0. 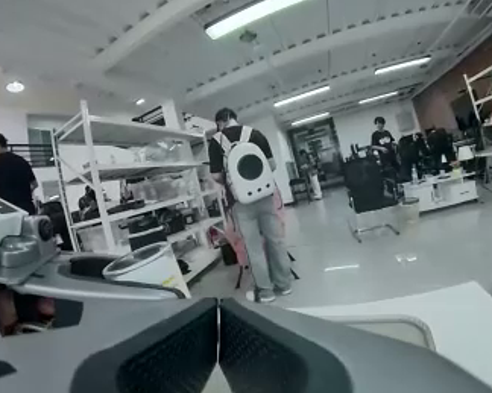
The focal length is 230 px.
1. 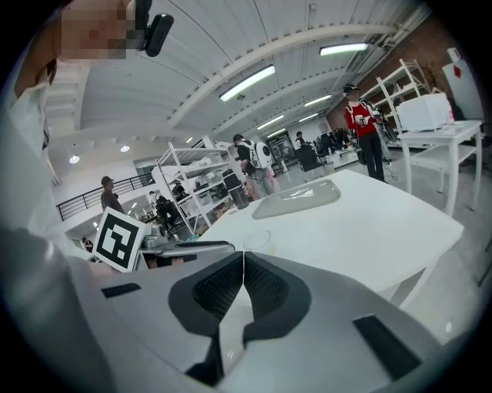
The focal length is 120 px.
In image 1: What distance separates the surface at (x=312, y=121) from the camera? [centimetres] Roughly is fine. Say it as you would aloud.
Four hundred fifty-five centimetres

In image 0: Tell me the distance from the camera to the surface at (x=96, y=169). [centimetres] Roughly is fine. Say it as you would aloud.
One hundred fifty-six centimetres

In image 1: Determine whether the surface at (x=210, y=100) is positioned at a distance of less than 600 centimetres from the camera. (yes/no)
Yes

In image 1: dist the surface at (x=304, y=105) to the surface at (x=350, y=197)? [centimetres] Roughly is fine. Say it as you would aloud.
Five hundred forty-one centimetres

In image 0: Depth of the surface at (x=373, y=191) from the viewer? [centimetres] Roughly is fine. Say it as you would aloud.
Two hundred sixty centimetres

